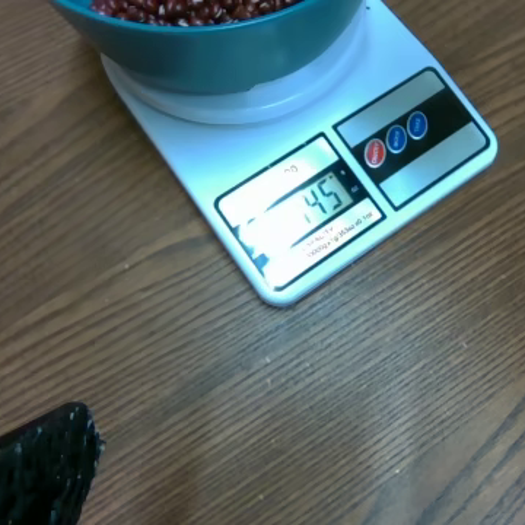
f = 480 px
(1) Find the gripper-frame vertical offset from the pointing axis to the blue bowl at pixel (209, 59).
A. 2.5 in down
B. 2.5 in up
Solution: B
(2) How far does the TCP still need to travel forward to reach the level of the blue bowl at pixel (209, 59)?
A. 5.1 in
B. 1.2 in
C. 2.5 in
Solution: A
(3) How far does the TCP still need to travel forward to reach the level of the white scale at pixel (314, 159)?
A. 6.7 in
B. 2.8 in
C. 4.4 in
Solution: A
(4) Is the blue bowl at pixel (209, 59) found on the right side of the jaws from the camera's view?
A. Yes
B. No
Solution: B
